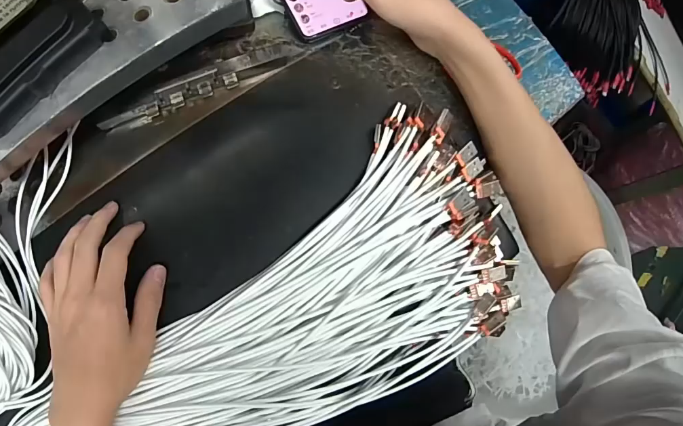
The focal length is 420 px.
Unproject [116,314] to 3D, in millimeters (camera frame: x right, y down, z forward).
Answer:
(-156, 72, 256)

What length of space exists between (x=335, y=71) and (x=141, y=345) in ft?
0.925

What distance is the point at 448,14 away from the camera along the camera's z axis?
12.04 inches

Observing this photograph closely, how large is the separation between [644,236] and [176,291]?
1.358 metres

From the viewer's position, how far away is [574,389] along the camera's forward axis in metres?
0.274

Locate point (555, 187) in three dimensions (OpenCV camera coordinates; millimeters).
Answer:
(184, -22, 321)

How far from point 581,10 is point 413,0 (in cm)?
37.9

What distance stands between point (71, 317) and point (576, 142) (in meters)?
1.317

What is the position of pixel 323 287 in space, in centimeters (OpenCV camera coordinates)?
(-1.3, 5.6, 31.1)

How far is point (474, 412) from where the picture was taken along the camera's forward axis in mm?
495

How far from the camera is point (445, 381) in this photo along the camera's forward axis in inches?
20.89

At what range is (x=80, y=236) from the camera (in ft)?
0.903

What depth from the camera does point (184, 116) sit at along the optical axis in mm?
344

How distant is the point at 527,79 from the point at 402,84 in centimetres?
14.3

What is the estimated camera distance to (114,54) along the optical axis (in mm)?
219

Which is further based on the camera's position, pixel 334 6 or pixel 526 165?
pixel 334 6

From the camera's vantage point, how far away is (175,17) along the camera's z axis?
0.750 feet

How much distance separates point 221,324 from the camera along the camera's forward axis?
29.9cm

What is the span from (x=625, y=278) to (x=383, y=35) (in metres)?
0.309
